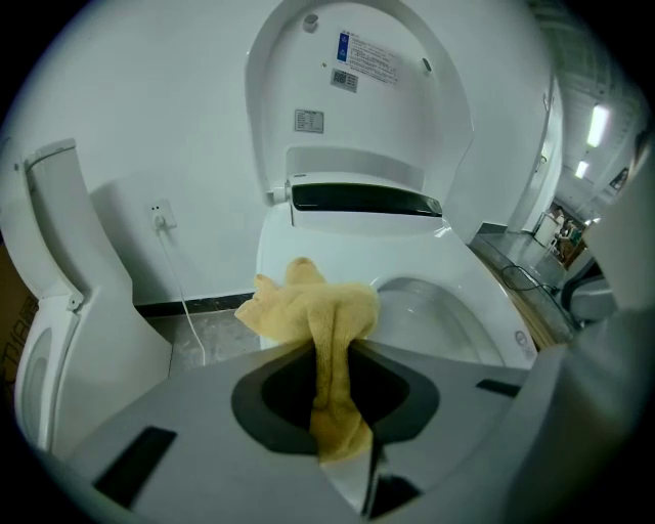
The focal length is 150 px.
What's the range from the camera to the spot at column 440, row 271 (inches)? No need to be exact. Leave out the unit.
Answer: 9
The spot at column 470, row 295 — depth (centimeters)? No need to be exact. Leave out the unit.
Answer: 19
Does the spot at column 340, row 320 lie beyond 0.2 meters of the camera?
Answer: Nope
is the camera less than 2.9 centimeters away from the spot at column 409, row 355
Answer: Nope
